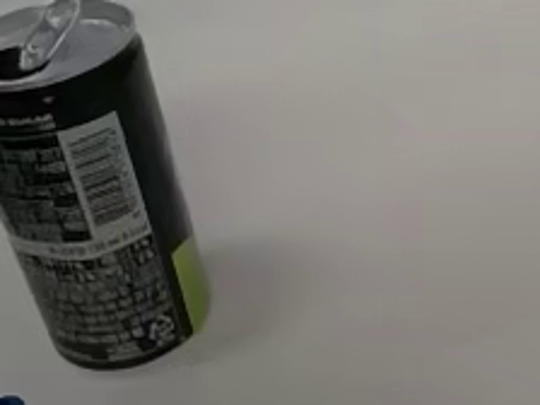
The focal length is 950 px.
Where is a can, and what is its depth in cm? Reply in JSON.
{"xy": [71, 131], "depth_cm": 24.7}
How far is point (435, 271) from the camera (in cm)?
31.8
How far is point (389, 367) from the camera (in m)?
0.28
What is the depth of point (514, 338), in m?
0.29
